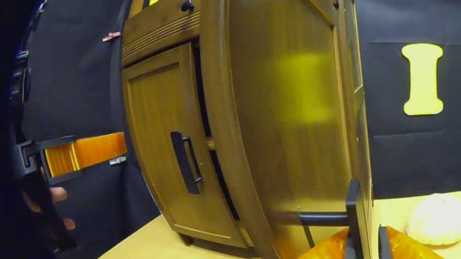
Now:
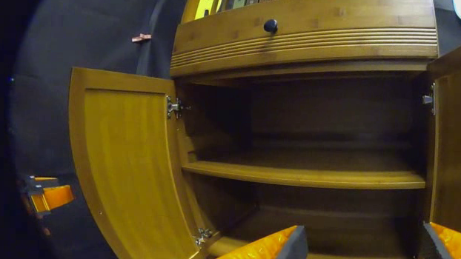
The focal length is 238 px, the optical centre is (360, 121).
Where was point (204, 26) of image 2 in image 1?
[143, 17]
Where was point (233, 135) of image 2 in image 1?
hidden
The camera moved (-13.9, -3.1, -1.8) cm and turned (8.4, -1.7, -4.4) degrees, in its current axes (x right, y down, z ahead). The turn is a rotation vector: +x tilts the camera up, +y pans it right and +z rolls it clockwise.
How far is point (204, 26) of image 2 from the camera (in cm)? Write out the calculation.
Same point in image 1: (143, 17)
Lens distortion: too large to triangulate
Depth by eye ≈ 39.0 cm
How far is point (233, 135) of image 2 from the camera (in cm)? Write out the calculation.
Same point in image 1: hidden, so can't triangulate
Depth by eye ≈ 67.3 cm
